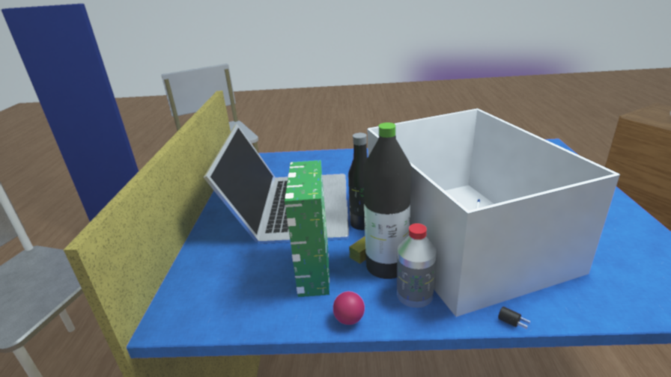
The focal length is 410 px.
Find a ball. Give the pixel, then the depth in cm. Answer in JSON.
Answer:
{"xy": [348, 307], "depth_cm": 70.3}

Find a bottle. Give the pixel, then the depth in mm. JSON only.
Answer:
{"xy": [357, 182], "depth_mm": 924}

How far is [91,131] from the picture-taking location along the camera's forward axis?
6.743ft

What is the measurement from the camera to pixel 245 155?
43.38 inches

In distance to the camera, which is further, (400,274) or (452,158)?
(452,158)

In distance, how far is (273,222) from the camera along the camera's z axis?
101.4 cm

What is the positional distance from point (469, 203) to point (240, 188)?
1.891 feet

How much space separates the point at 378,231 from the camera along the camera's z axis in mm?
780

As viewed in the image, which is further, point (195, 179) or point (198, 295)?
point (195, 179)

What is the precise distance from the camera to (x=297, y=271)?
76.9 cm

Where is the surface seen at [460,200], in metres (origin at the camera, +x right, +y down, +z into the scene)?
(0.324, 0.032, 1.070)

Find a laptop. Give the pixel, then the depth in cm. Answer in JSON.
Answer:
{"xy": [267, 193], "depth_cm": 112.4}

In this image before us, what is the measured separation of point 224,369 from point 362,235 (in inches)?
25.23

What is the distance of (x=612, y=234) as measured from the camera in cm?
91.4

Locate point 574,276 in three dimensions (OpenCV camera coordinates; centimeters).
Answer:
(46.2, 17.0, 79.7)

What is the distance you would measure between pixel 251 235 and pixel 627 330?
73.8 centimetres

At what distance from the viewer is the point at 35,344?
71.35 inches

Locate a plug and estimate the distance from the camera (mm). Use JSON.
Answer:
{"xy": [511, 317], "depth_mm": 699}

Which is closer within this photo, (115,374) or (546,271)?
(546,271)

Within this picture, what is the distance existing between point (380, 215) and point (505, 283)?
0.251 m

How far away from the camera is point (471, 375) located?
5.102 feet
